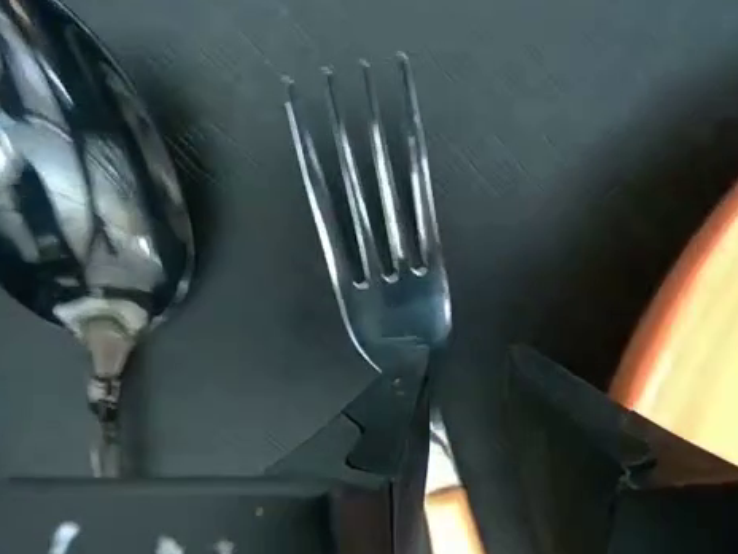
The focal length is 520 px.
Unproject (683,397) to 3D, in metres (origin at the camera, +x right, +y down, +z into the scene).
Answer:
(0.071, 0.027, 0.109)

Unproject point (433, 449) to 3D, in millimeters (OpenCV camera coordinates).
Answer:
(16, 41, 121)

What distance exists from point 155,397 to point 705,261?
0.384 feet

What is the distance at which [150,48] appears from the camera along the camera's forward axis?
4.12 inches

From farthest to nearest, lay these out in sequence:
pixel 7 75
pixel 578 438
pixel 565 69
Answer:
1. pixel 565 69
2. pixel 7 75
3. pixel 578 438

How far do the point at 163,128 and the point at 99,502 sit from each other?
8.7cm

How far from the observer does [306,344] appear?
0.117 meters

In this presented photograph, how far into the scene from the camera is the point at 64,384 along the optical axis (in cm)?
11.6

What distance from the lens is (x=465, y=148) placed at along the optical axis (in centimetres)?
11.3

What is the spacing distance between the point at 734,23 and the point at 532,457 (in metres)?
0.108

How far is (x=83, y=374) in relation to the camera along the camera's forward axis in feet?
0.381

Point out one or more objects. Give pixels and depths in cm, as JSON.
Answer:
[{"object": "spoon", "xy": [67, 201], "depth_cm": 9.7}, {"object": "fork", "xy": [401, 312], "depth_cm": 11.4}]

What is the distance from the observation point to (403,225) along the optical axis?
0.111 metres

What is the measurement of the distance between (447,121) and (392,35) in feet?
0.069

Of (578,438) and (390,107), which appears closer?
(578,438)

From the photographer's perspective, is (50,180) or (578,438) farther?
(50,180)

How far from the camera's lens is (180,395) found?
118 mm

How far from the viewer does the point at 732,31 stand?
10.9cm
